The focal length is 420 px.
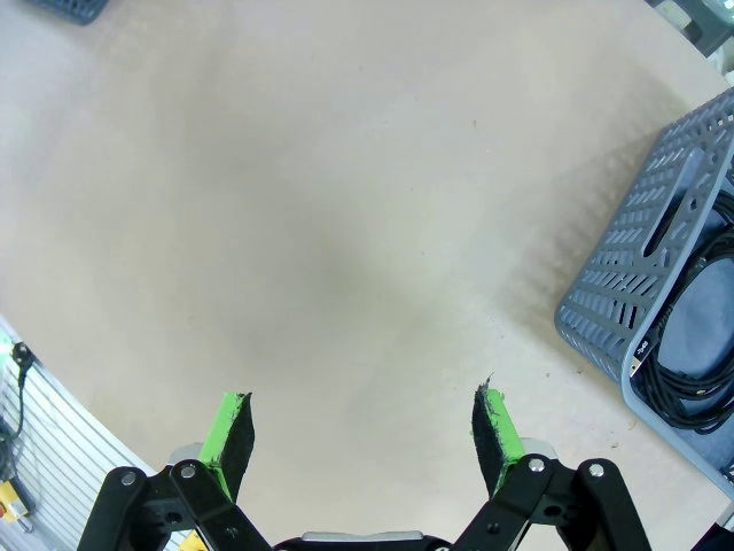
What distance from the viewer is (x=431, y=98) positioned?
0.269 meters

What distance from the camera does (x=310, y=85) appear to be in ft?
0.904

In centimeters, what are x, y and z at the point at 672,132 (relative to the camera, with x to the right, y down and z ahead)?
(22.2, -11.0, 22.9)

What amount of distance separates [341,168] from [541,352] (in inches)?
7.67

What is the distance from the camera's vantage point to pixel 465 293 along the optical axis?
0.923ft

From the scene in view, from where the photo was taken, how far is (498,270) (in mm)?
277

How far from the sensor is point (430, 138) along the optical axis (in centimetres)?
27.2

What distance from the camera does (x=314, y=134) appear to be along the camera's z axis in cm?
27.9

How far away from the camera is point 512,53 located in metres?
0.259

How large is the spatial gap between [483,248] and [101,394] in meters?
0.353

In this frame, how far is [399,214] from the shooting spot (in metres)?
0.280

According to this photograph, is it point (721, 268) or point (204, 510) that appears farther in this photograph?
point (721, 268)

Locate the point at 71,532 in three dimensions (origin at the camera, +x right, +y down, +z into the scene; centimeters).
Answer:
(-55.0, 46.1, 52.9)

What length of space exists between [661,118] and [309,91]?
0.276m

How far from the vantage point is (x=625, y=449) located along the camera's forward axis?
0.282 metres

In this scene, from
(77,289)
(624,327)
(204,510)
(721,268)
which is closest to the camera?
(204,510)

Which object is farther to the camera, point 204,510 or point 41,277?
point 41,277

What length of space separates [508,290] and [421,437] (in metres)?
0.126

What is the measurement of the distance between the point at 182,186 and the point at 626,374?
31.2 centimetres

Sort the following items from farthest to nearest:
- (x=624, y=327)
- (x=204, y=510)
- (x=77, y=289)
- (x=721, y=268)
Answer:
(x=77, y=289)
(x=721, y=268)
(x=624, y=327)
(x=204, y=510)

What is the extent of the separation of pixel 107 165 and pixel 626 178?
16.46 inches

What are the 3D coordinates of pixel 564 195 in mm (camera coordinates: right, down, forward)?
(140, -63, 267)

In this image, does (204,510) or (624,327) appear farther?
(624,327)
